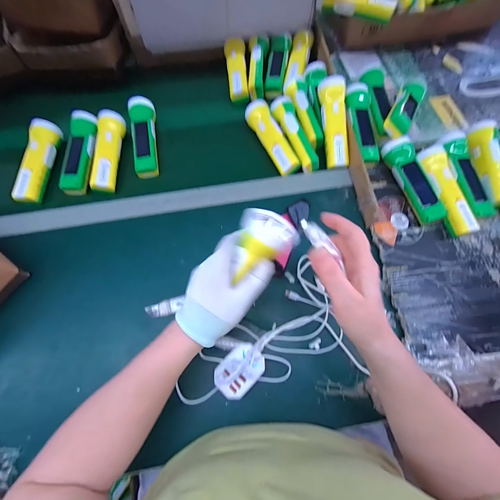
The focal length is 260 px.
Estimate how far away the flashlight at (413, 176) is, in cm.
48.7
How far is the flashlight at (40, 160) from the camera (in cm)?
51.8
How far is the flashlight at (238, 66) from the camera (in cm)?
62.9
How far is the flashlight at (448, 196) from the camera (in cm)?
48.3
